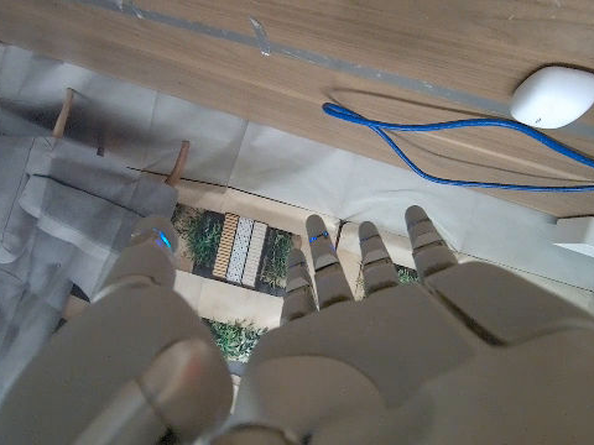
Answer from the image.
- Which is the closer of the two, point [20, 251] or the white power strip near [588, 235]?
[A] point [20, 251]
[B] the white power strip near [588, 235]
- [B]
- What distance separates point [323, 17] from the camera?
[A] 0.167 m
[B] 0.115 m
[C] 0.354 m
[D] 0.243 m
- [D]
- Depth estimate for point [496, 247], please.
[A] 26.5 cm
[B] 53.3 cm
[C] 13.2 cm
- [B]
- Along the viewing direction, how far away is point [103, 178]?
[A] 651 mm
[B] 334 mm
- [A]
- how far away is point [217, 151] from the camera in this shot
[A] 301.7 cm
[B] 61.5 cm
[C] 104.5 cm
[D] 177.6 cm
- [B]
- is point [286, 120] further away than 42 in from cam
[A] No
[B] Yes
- [A]
